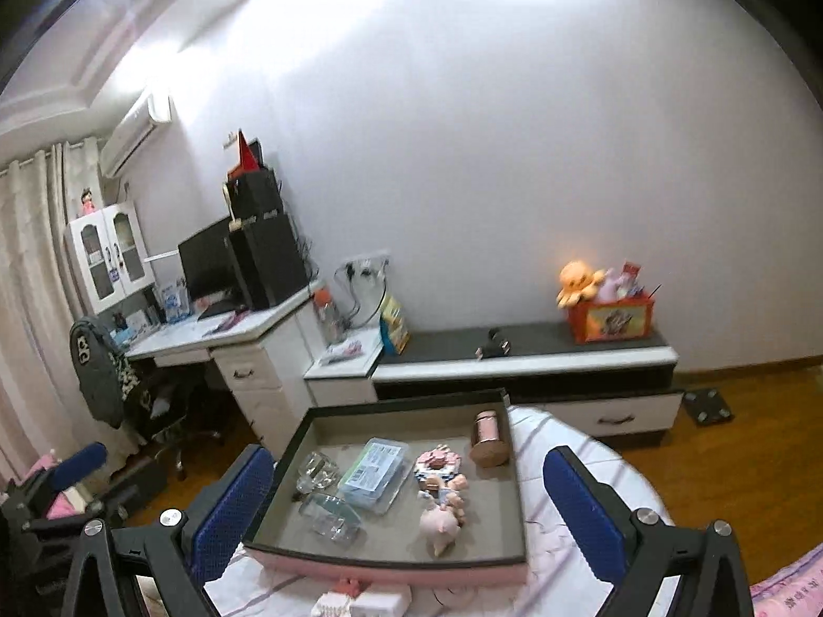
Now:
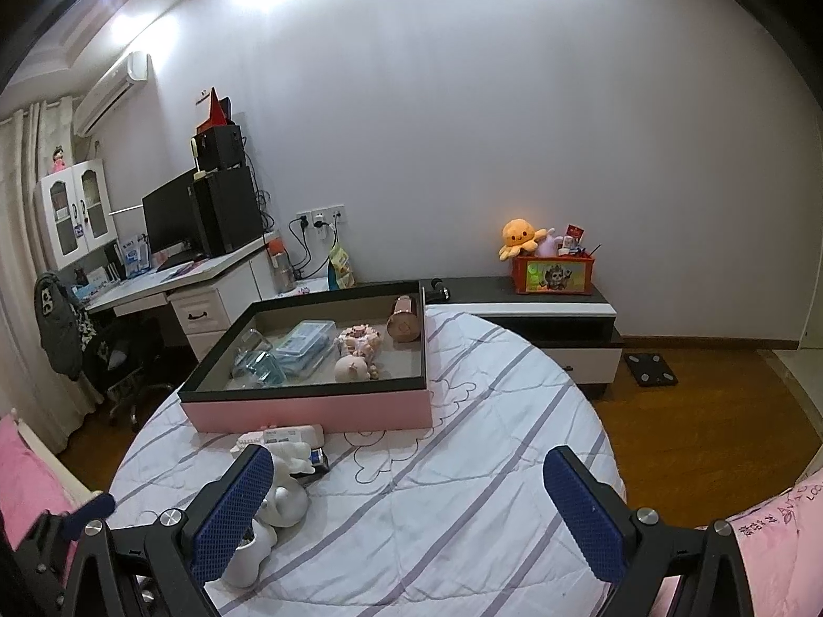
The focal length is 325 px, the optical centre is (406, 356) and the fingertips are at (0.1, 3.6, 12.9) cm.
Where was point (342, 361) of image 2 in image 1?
[429, 518]
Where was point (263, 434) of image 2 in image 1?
[347, 603]
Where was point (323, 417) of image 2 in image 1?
[412, 581]
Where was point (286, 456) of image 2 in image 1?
out of view
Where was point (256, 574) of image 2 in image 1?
out of view
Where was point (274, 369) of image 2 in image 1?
[348, 517]
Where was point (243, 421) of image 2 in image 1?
[318, 573]
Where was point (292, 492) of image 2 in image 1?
out of view
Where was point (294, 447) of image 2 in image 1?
out of view
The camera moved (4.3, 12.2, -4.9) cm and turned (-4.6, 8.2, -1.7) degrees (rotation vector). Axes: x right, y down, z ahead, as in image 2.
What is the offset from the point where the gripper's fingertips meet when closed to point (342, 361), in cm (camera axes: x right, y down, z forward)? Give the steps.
Same point in image 1: (429, 518)
Lens distortion: too large to triangulate
Depth ≈ 33.5 cm
Right of the camera = (x − centre x) × depth ÷ focal length = (342 − 406) × 33.5 ÷ 325 = -6.6 cm
Down from the camera = (y − centre y) × depth ÷ focal length = (361 − 356) × 33.5 ÷ 325 = 0.5 cm
Offset = (right, down, depth) − fingertips = (-6.6, 0.5, 33.5) − (0.1, 3.6, 12.9) = (-6.7, -3.1, 20.6) cm
Between the fingers? no
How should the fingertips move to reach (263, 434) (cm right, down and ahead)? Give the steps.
Same point in image 1: (347, 603)
Lens distortion: too large to triangulate
Depth ≈ 26.5 cm
Right of the camera ≈ -12.7 cm
Down from the camera ≈ 6.9 cm
Offset = (right, down, depth) − fingertips = (-12.7, 6.9, 26.5) − (0.1, 3.6, 12.9) = (-12.8, 3.3, 13.6) cm
Between the fingers? no
